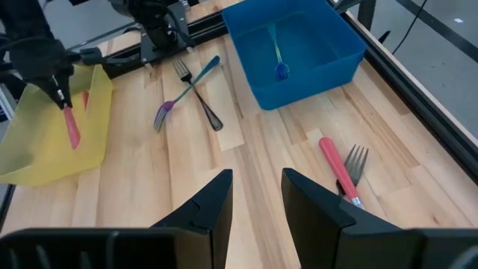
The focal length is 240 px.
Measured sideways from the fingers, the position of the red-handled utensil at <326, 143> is 11.9 cm to the right.
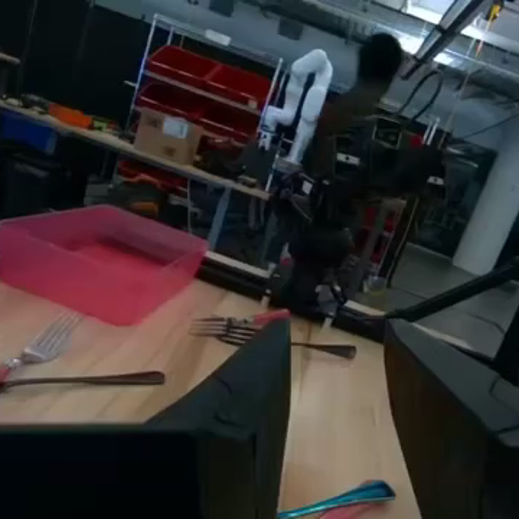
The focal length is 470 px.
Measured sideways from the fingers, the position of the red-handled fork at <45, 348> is 26.0 cm to the left.
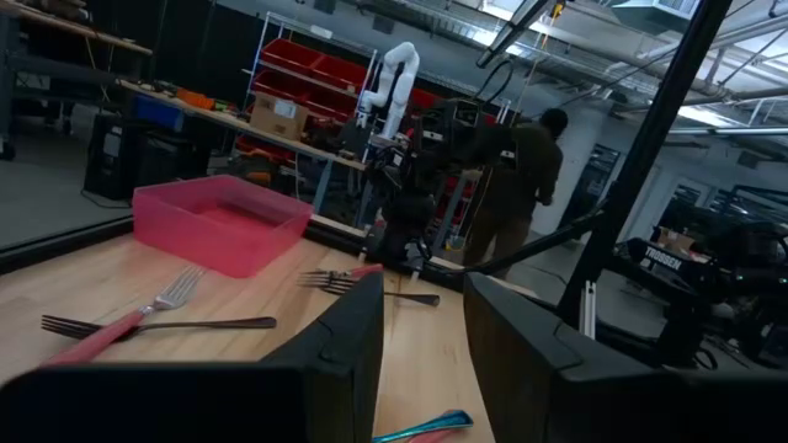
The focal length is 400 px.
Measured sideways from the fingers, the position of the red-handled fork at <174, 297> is 26.0 cm to the left.
